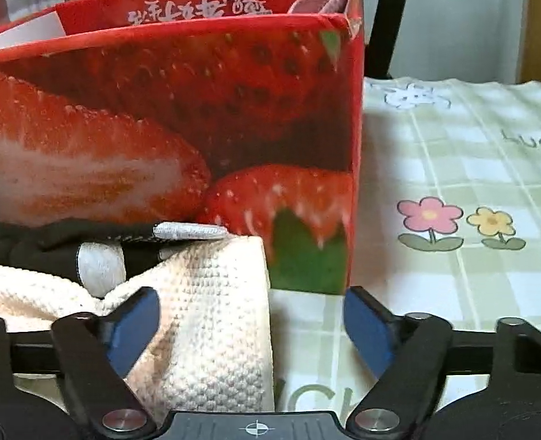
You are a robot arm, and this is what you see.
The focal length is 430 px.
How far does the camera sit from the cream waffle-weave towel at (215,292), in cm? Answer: About 15.9 cm.
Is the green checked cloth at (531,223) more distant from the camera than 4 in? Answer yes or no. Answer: Yes.
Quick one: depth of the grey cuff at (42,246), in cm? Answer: About 19.4 cm.
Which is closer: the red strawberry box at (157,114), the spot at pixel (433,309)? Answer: The red strawberry box at (157,114).
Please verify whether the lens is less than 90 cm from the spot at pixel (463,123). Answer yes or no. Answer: Yes.
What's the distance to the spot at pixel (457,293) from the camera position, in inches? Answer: About 7.8 in.
